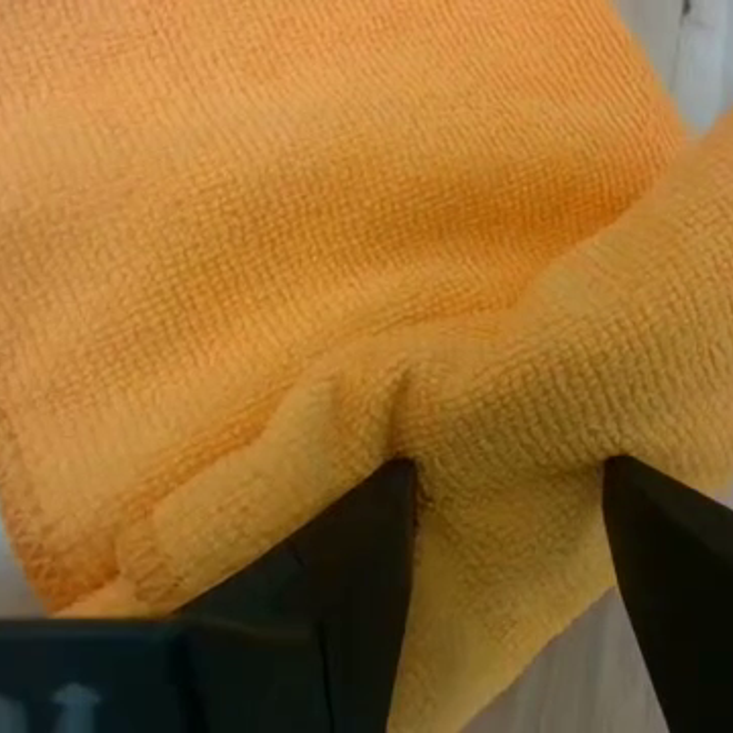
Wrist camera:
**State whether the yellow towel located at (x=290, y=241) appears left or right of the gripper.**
Left.

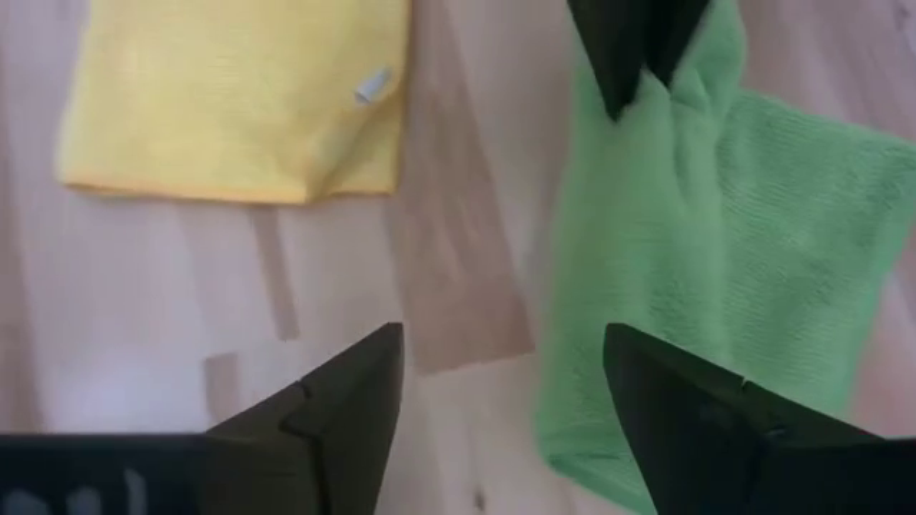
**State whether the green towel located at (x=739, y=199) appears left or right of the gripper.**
Right.

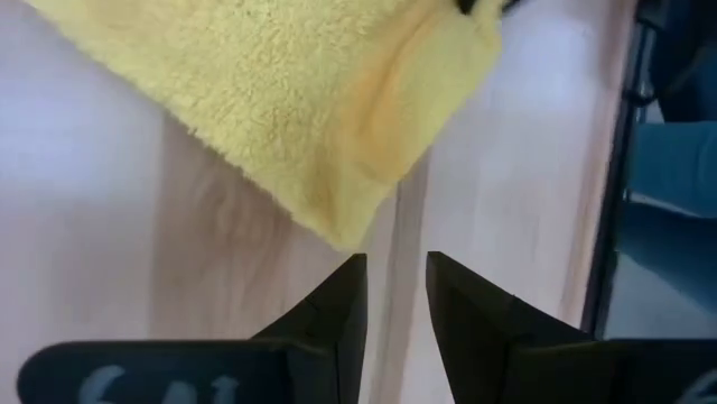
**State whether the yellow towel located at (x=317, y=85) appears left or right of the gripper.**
Left.

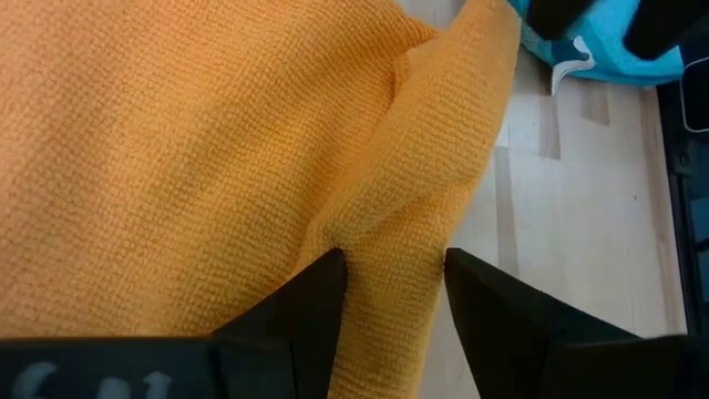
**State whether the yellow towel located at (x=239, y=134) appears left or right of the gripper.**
Left.

